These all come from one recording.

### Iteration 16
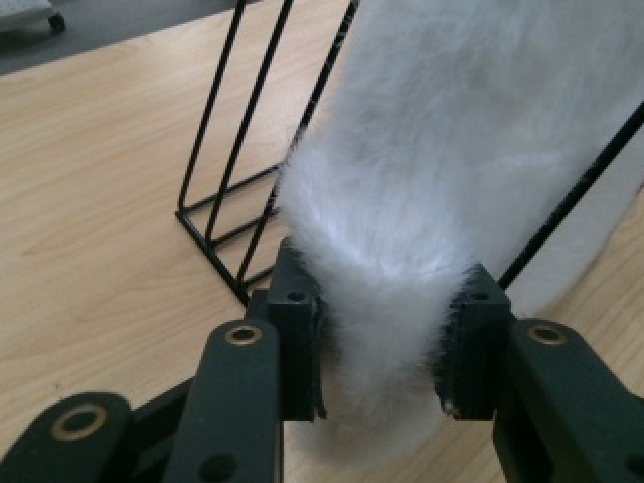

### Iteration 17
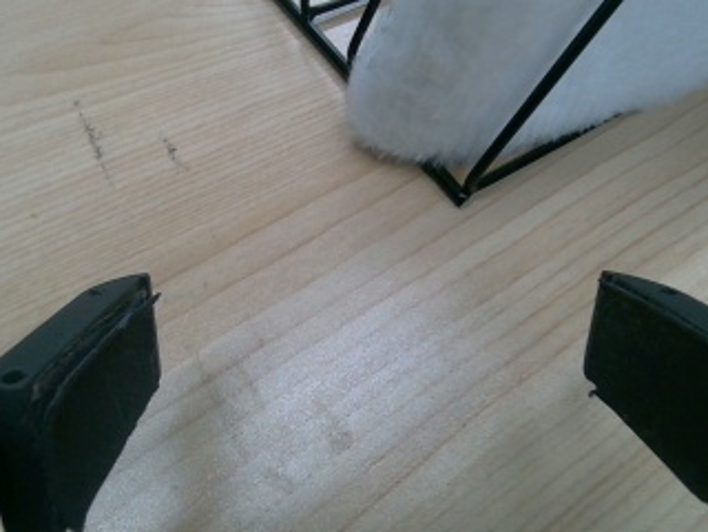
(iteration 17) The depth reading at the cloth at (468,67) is 11.4 cm.
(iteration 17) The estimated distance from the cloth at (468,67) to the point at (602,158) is 7.0 cm.
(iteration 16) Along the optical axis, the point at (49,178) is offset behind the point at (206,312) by 5.1 cm.
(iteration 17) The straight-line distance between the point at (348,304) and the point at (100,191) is 8.5 cm.
